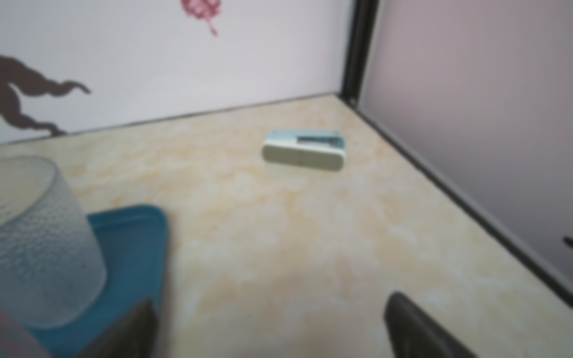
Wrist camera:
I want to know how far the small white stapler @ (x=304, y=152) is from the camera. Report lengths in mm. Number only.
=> 300
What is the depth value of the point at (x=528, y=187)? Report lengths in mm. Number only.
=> 269
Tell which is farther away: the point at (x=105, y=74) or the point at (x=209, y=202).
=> point at (x=105, y=74)
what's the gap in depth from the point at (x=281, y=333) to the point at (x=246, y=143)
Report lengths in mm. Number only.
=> 183
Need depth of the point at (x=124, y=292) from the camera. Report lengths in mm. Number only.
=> 189
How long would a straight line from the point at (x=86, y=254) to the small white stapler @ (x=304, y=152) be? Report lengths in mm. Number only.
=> 232
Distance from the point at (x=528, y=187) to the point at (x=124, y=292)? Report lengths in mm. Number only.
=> 406
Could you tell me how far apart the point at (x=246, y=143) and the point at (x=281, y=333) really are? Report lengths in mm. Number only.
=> 247
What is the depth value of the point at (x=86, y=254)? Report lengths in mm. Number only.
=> 170
